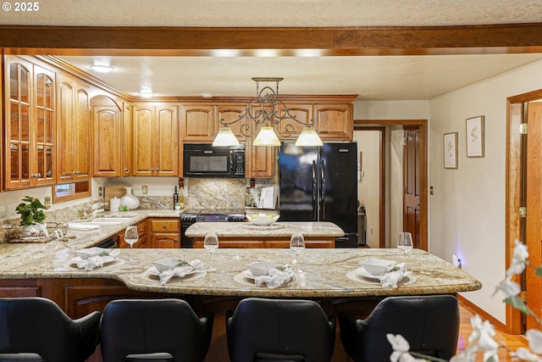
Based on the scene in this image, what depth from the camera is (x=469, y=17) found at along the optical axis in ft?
7.80

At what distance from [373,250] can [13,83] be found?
2.75m

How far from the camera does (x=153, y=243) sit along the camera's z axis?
524 centimetres

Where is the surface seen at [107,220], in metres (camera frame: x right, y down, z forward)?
(-1.75, 0.43, 4.68)

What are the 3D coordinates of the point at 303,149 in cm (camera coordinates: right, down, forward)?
(38, -37, 514)

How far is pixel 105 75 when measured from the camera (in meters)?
4.16

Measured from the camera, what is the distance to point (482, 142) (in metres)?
4.45

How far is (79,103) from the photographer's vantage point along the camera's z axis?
4160mm

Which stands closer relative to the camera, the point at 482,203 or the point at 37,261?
the point at 37,261

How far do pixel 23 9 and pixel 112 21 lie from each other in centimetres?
44

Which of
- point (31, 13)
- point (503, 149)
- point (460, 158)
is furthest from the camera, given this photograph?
point (460, 158)

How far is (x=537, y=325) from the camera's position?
373cm

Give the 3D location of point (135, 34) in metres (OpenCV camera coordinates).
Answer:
(-0.79, -0.86, 2.55)

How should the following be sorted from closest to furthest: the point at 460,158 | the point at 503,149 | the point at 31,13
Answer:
1. the point at 31,13
2. the point at 503,149
3. the point at 460,158

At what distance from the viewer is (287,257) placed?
9.12ft

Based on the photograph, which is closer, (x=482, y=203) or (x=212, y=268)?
(x=212, y=268)

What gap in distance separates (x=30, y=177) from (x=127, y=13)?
5.28 ft

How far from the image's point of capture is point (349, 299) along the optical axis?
2283mm

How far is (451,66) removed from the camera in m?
3.81

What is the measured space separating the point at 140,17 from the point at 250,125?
3.15m

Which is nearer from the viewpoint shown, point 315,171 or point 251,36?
point 251,36

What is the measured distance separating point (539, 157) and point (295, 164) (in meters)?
2.44

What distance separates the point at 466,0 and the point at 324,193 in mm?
3168
